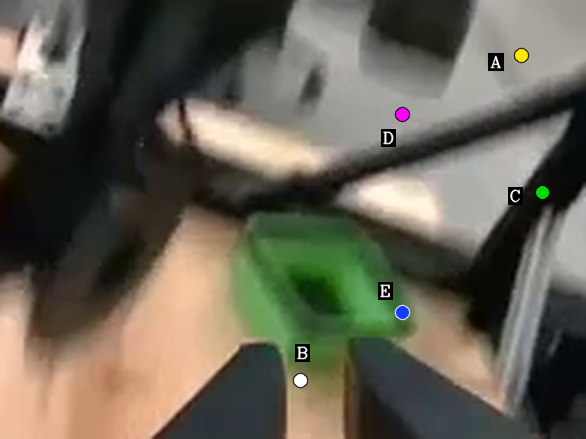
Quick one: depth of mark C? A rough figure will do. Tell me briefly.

Roughly 0.82 m from the viewpoint.

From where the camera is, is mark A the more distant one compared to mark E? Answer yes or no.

Yes.

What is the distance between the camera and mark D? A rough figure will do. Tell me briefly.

It's 3.16 m away.

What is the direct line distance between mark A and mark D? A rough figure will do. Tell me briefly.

I get 0.98 m.

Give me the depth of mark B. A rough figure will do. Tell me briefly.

I'd say 0.69 m.

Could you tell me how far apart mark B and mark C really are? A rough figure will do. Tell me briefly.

Around 0.27 m.

